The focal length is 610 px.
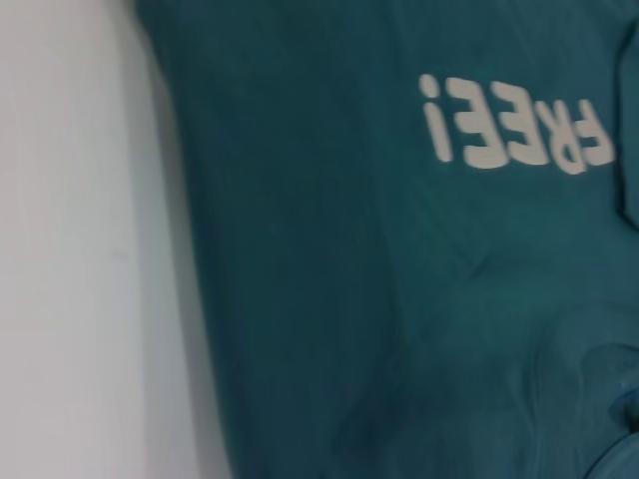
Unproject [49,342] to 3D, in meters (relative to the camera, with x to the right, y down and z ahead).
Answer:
(-0.080, 0.030, 0.187)

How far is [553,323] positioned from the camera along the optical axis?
1.044ft

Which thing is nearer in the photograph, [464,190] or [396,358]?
[396,358]

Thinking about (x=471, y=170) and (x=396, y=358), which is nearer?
(x=396, y=358)

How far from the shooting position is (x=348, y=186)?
0.27m

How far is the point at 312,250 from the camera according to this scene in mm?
243

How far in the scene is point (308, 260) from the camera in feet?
0.79

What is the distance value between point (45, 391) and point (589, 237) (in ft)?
1.01

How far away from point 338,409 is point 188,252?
0.08 m

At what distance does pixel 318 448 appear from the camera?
216 millimetres

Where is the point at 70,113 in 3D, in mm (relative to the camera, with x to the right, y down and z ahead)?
(-85, -46, 216)

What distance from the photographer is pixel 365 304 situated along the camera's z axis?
250 mm

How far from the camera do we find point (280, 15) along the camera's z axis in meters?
0.28

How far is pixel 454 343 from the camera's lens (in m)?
0.27

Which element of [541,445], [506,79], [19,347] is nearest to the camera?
[19,347]

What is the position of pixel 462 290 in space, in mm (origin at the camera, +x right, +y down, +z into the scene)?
(71, 23, 288)

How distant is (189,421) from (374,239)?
0.362 feet

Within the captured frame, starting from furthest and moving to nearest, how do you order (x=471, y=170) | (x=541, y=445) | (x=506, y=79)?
(x=506, y=79) > (x=471, y=170) > (x=541, y=445)

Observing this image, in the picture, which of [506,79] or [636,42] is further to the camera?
[636,42]

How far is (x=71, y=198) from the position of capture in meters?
0.21

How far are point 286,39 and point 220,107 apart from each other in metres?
0.06

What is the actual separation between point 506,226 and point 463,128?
0.193ft

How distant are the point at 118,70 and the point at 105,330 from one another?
3.96 inches
